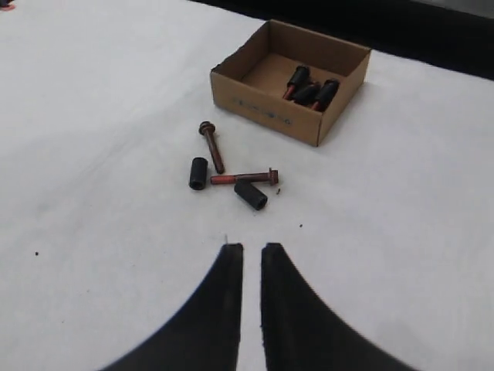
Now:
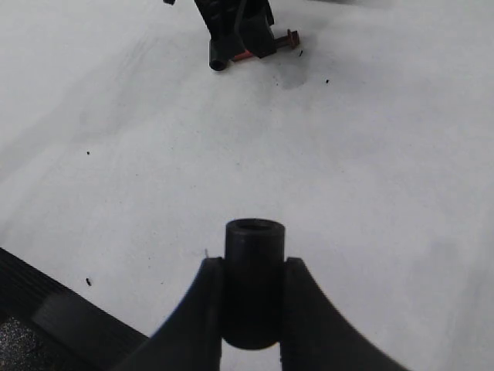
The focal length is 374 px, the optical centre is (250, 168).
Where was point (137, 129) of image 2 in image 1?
[98, 236]
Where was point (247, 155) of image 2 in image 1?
hidden
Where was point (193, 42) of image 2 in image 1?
[174, 155]
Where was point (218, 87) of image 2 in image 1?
[193, 207]
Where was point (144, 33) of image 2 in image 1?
[125, 135]
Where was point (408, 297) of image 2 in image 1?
out of view
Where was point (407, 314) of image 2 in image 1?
out of view
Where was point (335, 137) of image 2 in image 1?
hidden
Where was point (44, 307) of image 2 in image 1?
out of view
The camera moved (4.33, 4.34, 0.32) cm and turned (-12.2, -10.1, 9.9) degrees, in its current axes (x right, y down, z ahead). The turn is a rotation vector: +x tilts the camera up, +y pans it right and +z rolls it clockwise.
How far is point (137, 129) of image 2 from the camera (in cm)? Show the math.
In image 1: (98, 236)
Lens distortion: small
Without the rotation = (98, 236) rotated by (12.2, 10.1, -9.9) degrees = (179, 172)
Disparity in y = 172 − 129 = 43 px
Pixels from centre = 172 − 168 = 4 px
Depth = (focal length × move down − pixels from centre × move ahead) / disparity = (374 × 4.34 − 4 × 0.32) / 43 = (1623.16 − 1.28) / 43 = 1621.88 / 43 = 37.7 cm
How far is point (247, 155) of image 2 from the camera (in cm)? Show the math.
In image 1: hidden, so can't triangulate
Depth ≈ 34.0 cm
